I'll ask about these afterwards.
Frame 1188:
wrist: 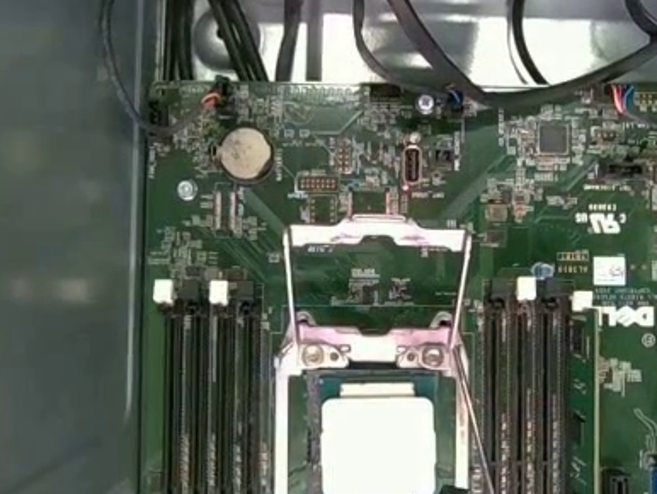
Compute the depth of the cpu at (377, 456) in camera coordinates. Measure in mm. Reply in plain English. The range from the camera to the cpu at (377, 456) is 256 mm.
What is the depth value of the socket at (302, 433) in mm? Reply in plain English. Measured from the camera, the socket at (302, 433) is 265 mm away.
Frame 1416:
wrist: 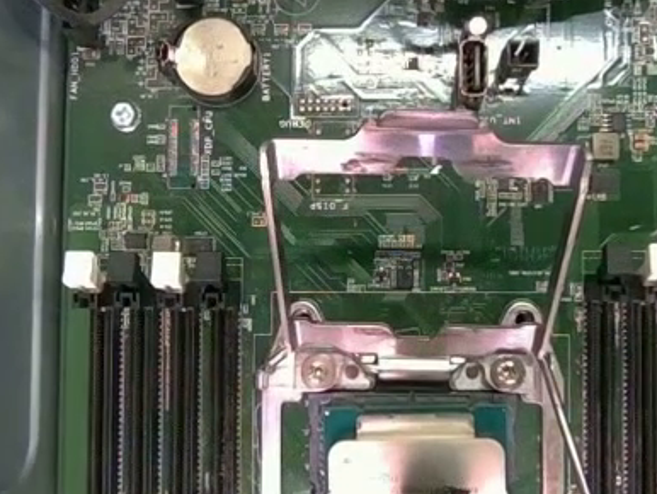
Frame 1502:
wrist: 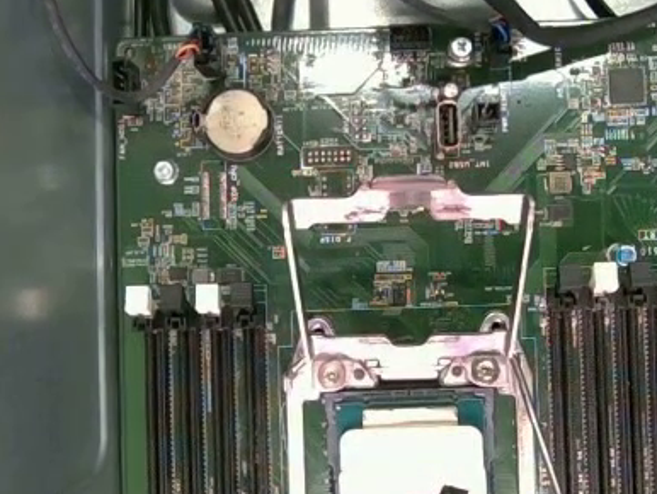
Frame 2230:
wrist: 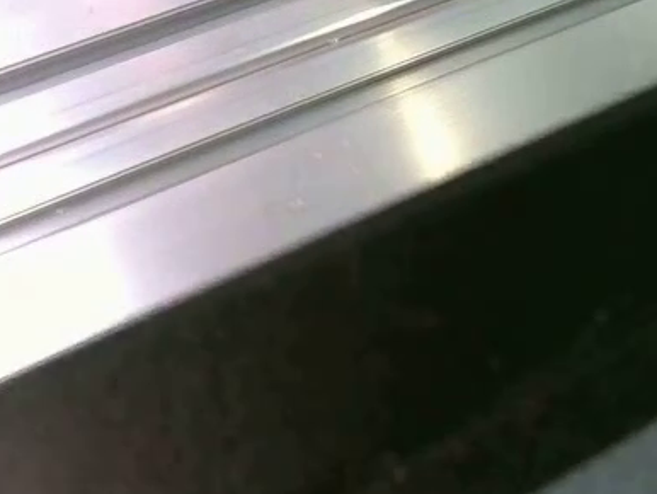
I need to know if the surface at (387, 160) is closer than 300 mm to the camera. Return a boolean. true
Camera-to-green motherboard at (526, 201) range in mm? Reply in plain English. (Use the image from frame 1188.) Seen from the camera, the green motherboard at (526, 201) lies at a depth of 266 mm.
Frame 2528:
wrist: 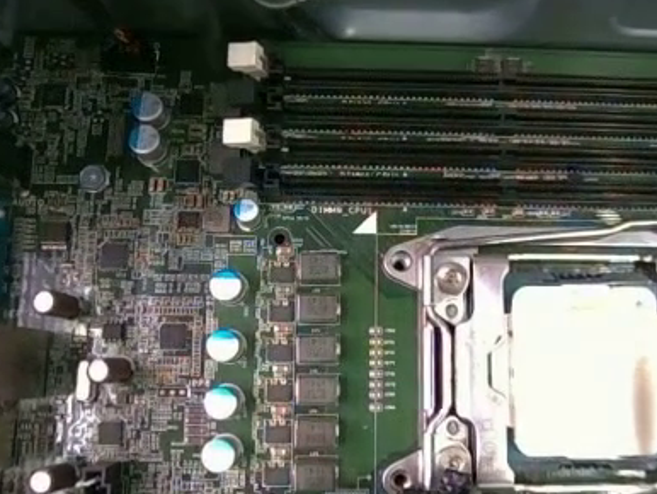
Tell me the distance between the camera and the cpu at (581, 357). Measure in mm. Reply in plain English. In this image, the depth of the cpu at (581, 357) is roughly 167 mm.
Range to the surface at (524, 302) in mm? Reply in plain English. The surface at (524, 302) appears at a camera distance of 170 mm.
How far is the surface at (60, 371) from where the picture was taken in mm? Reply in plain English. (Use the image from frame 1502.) The estimated depth of the surface at (60, 371) from the camera is 189 mm.
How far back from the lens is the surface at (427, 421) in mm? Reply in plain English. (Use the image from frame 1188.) The z-distance from the camera to the surface at (427, 421) is 255 mm.
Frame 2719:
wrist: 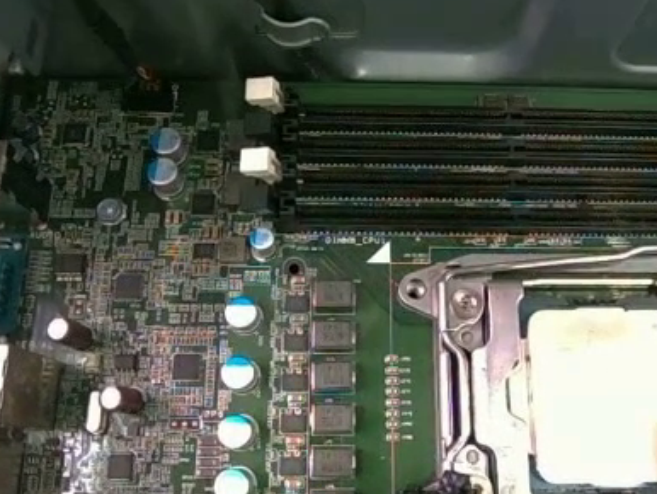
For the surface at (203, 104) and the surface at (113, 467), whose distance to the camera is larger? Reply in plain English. Between the surface at (203, 104) and the surface at (113, 467), the greater distance from the camera belongs to the surface at (203, 104).
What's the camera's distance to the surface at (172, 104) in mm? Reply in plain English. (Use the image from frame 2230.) The surface at (172, 104) appears at a camera distance of 197 mm.
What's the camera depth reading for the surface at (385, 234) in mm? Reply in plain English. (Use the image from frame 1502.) The camera is separated from the surface at (385, 234) by 212 mm.
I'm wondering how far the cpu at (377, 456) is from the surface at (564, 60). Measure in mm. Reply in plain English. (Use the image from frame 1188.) The distance from the surface at (564, 60) to the cpu at (377, 456) is 181 mm.
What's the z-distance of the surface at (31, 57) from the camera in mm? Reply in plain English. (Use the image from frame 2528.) The distance from the camera to the surface at (31, 57) is 194 mm.
